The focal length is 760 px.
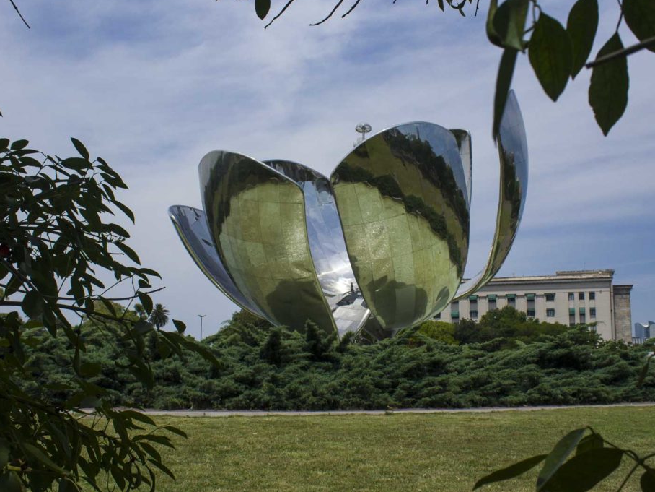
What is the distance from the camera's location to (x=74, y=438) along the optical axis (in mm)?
1723

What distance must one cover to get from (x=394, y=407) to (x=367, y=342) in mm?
6587

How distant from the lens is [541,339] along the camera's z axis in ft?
42.8

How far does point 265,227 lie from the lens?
10786 millimetres

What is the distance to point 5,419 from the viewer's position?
64.0 inches

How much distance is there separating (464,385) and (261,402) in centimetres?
290

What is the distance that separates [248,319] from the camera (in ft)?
118

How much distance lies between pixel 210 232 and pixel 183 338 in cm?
1032

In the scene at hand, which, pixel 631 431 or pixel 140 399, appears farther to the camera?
pixel 140 399

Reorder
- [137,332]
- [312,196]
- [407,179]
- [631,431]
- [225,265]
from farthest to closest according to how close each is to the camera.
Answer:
1. [312,196]
2. [225,265]
3. [407,179]
4. [631,431]
5. [137,332]

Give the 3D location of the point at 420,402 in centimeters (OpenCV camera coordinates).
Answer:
(128, 215, 1046)

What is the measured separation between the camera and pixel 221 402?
34.7 ft

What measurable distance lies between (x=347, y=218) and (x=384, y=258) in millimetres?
764

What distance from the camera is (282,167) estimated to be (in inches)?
576

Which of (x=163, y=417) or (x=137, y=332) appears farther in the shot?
(x=163, y=417)

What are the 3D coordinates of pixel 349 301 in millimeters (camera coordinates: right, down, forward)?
(436, 1097, 15030)

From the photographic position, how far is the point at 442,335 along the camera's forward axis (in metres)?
34.1

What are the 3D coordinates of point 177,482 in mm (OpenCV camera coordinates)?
(-1097, 1735, 5604)

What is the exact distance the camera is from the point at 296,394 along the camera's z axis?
10428 mm

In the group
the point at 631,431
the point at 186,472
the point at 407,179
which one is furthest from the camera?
the point at 407,179

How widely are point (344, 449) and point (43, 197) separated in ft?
18.1

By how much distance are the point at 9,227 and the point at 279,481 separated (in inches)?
171

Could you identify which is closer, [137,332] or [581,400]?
[137,332]
